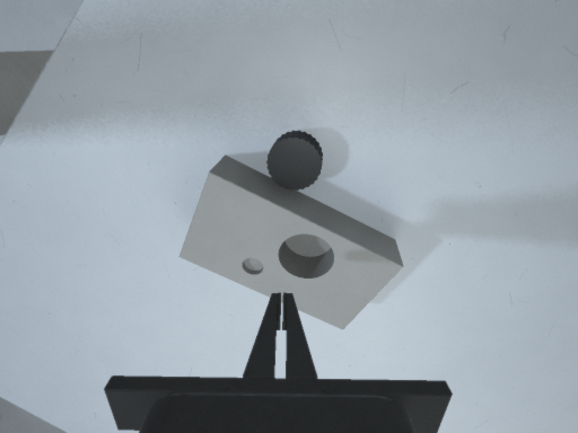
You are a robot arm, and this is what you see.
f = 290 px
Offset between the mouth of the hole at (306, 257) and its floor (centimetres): 2.5
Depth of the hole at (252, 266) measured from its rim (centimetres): 0.5
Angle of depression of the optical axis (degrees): 59
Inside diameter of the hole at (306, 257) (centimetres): 3.8
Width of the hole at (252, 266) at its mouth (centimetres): 1.5
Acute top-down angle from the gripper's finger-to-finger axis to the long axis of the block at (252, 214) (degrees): 24
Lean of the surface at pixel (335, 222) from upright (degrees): 0
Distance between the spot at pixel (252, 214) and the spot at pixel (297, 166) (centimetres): 4.1
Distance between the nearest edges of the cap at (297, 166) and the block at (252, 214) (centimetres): 0.5
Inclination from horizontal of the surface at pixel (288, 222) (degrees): 0
